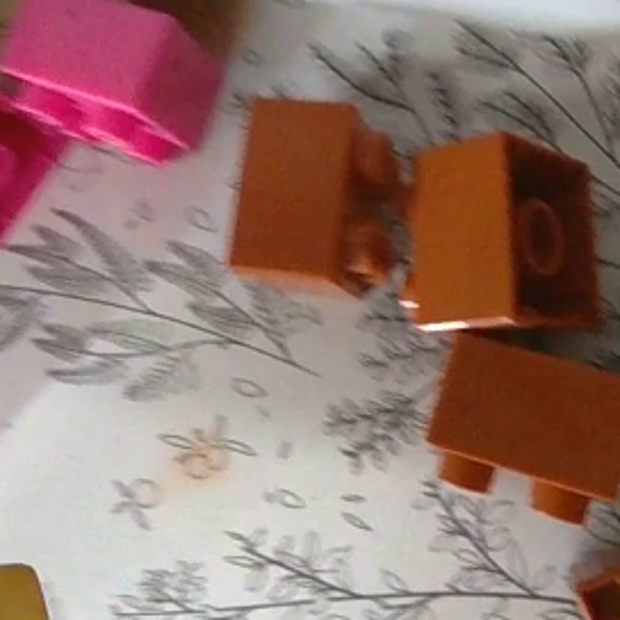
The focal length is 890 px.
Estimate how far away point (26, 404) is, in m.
0.190
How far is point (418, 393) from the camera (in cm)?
17.5
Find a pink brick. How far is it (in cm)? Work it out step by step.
Location: (110, 69)
Edge pixels: (8, 38), (213, 107)
Size in the image = √((213 − 8)² + (107 − 38)²) = 216 px
Real size ≈ 4.2 cm
Depth = focal length × real size / size in the image = 890 × 4.2 / 216 = 17.3 cm
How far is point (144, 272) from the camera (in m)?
0.190
